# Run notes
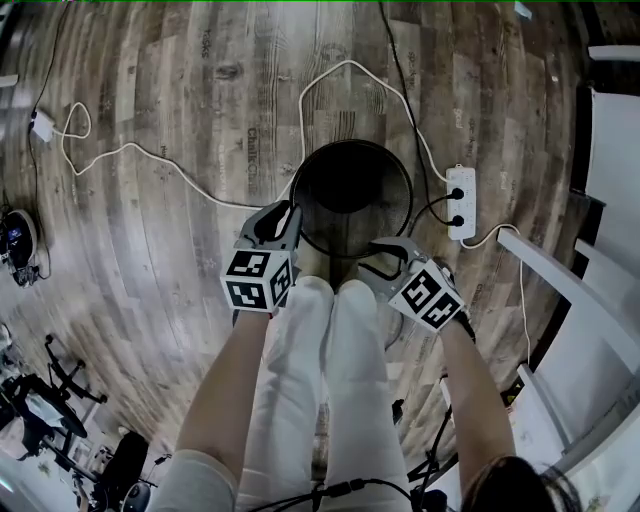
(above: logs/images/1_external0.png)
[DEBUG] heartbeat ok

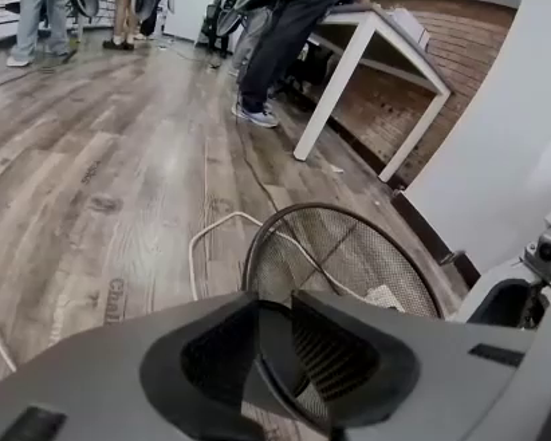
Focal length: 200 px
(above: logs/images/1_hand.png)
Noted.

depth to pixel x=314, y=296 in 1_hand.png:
9.9 cm
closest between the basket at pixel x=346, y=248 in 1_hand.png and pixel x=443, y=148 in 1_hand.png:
the basket at pixel x=346, y=248 in 1_hand.png
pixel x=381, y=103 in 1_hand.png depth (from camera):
133.0 cm
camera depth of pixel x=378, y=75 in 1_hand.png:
131.3 cm
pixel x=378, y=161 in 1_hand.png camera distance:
138.2 cm
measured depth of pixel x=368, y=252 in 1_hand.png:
68.1 cm
